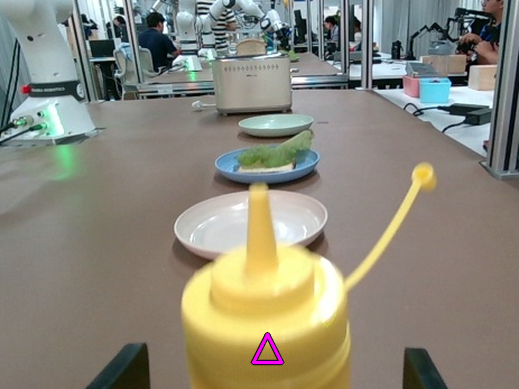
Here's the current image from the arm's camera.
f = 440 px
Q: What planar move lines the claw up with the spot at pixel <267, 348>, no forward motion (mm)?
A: 3 mm to the left and 10 mm up
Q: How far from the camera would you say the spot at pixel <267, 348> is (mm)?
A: about 148 mm
